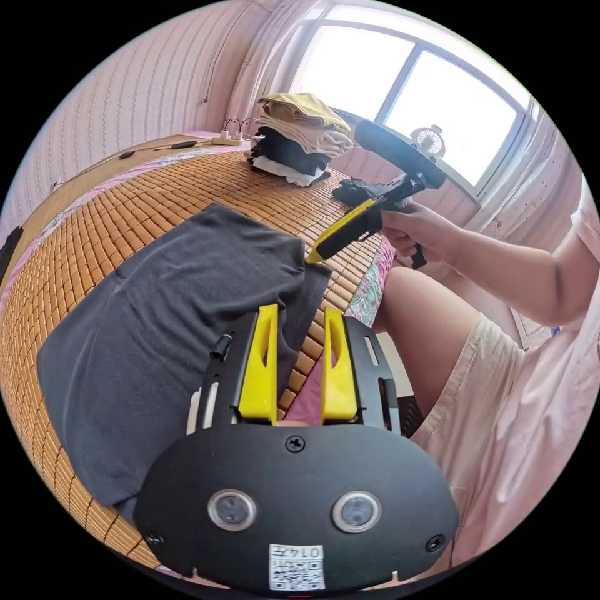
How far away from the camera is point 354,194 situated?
0.446 meters

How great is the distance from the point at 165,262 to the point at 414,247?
1.127ft

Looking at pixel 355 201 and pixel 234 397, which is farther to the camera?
pixel 355 201

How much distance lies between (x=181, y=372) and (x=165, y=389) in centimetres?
2.6

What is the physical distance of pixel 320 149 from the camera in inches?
14.41

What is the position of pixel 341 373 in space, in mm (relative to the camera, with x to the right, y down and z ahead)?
(18, 30, 75)

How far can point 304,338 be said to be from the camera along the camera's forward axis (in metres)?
0.209

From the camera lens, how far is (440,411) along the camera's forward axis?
15.9cm

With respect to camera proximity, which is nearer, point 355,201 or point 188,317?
point 188,317

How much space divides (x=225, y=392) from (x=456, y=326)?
318mm

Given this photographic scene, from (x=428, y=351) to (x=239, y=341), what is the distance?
0.942 ft

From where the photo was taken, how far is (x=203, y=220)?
10.53 inches

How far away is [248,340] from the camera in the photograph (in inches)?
3.50

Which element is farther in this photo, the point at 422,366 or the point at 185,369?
the point at 422,366

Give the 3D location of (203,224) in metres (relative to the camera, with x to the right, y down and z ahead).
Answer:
(-0.173, -0.144, 0.262)

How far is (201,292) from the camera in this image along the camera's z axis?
19.9cm

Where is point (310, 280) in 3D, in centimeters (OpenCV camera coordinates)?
(1.3, -3.8, 25.9)

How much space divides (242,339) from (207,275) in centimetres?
16.7

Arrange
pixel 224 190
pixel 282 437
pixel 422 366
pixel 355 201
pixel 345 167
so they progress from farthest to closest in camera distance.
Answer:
pixel 345 167 > pixel 355 201 > pixel 224 190 > pixel 422 366 > pixel 282 437

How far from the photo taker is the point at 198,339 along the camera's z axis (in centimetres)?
17.0

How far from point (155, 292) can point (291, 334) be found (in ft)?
0.608

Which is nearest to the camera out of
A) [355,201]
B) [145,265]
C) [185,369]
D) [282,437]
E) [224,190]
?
[282,437]

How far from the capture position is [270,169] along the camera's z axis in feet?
1.479
